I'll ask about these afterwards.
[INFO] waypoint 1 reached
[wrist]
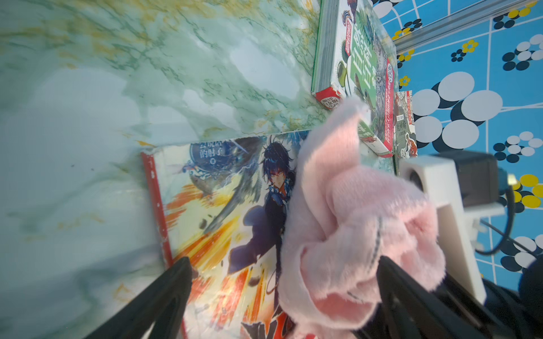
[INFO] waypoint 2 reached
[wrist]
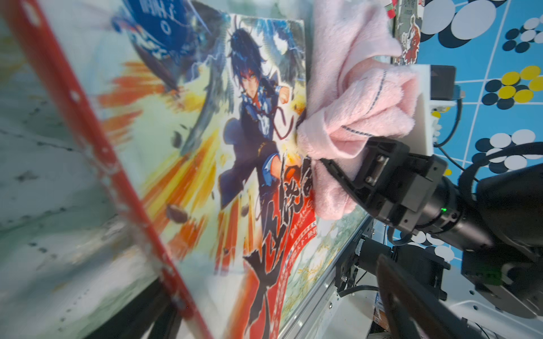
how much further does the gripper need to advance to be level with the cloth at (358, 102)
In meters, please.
0.087 m
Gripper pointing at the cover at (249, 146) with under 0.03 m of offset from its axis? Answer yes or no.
no
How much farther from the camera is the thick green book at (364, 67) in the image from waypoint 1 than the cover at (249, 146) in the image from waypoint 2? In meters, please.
0.163 m
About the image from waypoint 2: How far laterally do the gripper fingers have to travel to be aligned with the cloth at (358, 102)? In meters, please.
0.060 m right
